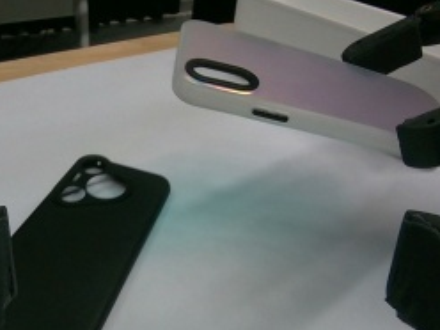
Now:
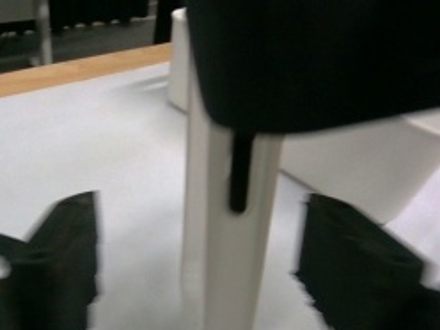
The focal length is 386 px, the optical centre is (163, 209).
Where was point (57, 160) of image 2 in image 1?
[141, 112]
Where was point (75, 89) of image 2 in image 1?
[145, 59]
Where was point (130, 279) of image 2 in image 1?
[219, 199]
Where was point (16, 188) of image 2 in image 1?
[112, 132]
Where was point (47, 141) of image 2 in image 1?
[129, 98]
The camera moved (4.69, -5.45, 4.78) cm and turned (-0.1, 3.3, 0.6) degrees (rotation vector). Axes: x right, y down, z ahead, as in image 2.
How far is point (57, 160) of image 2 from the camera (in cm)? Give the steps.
Same point in image 1: (141, 112)
Lens distortion: small
With the camera's turn undone = (141, 112) rotated by (0.1, -3.3, -0.6) degrees = (118, 111)
Shift in x = 118 - 57 = 61 px
Pixels from centre = 118 - 163 = -45 px
Depth = (focal length × move right - pixels from centre × move ahead) / shift = (386 × 4.69 - (-45) × 4.78) / 61 = (1810.34 - (-215.1)) / 61 = 2025.44 / 61 = 33.2 cm
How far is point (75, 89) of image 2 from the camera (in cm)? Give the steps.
Same point in image 1: (145, 59)
Lens distortion: small
With the camera's turn undone = (145, 59) rotated by (0.1, -3.3, -0.6) degrees = (121, 58)
Shift in x = 121 - 75 = 46 px
Pixels from centre = 121 - 163 = -42 px
Depth = (focal length × move right - pixels from centre × move ahead) / shift = (386 × 4.69 - (-42) × 4.78) / 46 = (1810.34 - (-200.76)) / 46 = 2011.1 / 46 = 43.7 cm
